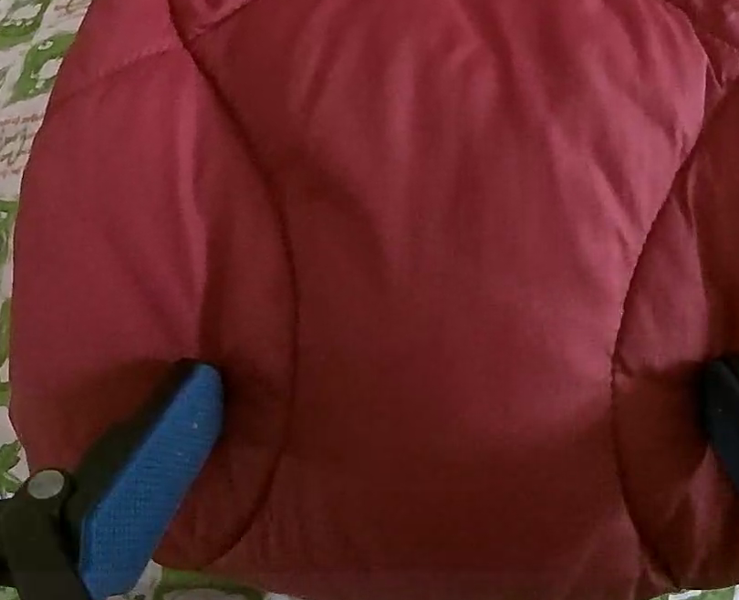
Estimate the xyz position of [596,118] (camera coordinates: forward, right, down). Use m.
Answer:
(0.102, 0.045, -0.036)

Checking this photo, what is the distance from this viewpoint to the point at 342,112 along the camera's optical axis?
0.11 meters

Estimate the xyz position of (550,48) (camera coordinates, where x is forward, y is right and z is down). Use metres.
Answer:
(0.107, 0.038, -0.053)

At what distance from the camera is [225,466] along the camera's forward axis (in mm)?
112

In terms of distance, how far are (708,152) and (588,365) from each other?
53mm

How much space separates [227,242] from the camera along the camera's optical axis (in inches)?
4.55

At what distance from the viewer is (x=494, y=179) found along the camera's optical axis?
0.10 metres

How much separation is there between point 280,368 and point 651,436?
7.3 cm

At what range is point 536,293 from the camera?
0.320 ft

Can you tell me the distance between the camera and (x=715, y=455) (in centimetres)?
9.4

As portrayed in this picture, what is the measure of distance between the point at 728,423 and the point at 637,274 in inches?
1.36

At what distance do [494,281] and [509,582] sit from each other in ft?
0.20

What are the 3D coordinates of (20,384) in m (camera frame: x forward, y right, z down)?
(0.117, -0.085, 0.024)

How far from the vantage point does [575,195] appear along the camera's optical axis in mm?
100

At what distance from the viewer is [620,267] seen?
9.8 centimetres

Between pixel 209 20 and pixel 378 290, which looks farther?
pixel 209 20

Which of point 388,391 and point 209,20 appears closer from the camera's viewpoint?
point 388,391

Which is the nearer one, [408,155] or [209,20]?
[408,155]

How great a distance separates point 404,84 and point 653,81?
0.06 metres

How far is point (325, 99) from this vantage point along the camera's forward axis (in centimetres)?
11.2

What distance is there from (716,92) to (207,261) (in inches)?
4.68
